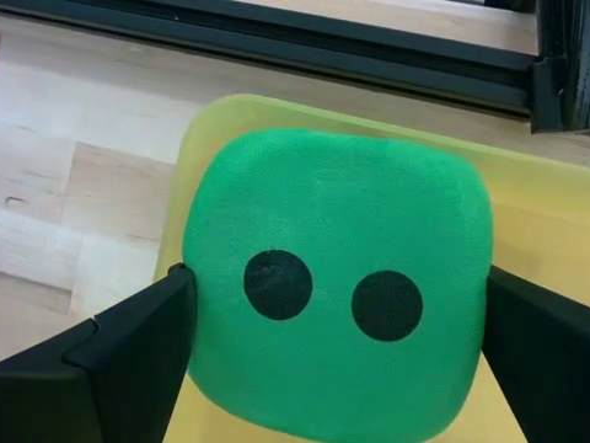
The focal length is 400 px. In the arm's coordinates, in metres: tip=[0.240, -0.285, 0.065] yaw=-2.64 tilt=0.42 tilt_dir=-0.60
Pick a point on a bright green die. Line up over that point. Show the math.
Bright green die: at (338, 231)
Going straight down, the gripper lands at: (344, 288)
Gap right in the picture ~ -0.001 m
Gap up in the picture ~ 0.015 m
Picture right, in the arm's axes = (cos(yaw), sin(yaw)) = (cos(-2.64), sin(-2.64)) = (-0.877, -0.481)
Picture up, in the arm's axes = (-sin(yaw), cos(yaw)) = (0.481, -0.877)
Move = gap right * picture right + gap up * picture up = -0.001 * (-0.877, -0.481) + 0.015 * (0.481, -0.877) = (0.008, -0.013) m
Target = tip + move = (0.240, -0.285) + (0.008, -0.013) = (0.248, -0.298) m
Length of the move = sqrt(0.008**2 + (-0.013)**2) = 0.015 m
Lined up to begin with (within 0.02 m)? 0.015 < 0.02, so yes
